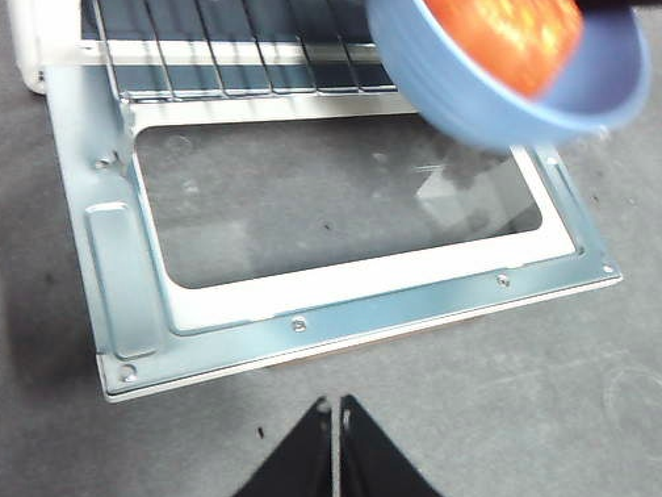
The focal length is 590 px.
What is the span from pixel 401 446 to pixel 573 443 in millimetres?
106

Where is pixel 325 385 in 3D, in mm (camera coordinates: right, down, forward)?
(-3, 70, 299)

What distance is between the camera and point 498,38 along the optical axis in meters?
0.25

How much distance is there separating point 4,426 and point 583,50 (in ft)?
1.03

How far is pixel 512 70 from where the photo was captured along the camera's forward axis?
25.9 centimetres

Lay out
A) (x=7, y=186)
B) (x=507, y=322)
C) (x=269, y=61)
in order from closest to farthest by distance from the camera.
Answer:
(x=7, y=186) → (x=269, y=61) → (x=507, y=322)

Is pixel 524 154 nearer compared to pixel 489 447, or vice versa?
pixel 489 447

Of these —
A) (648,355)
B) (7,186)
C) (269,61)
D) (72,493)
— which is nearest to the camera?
(72,493)

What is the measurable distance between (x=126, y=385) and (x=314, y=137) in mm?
201

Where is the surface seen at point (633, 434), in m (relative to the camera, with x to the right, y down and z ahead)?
(0.178, 0.109, 0.346)

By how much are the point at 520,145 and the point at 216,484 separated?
7.91 inches

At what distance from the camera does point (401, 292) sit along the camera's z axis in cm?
29.8

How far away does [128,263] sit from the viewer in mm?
257

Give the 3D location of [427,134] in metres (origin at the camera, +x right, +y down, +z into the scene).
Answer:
(0.066, -0.078, 0.411)

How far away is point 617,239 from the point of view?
423 millimetres

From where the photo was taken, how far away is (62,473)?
243 millimetres

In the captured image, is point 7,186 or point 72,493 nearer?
point 72,493

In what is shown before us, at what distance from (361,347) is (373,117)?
0.540ft

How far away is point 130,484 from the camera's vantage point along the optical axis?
0.25 m

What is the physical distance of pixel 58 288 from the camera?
0.28 metres

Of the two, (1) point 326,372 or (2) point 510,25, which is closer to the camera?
(2) point 510,25

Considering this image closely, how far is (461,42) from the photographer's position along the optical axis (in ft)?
0.83

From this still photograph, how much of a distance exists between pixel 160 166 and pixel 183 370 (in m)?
0.13
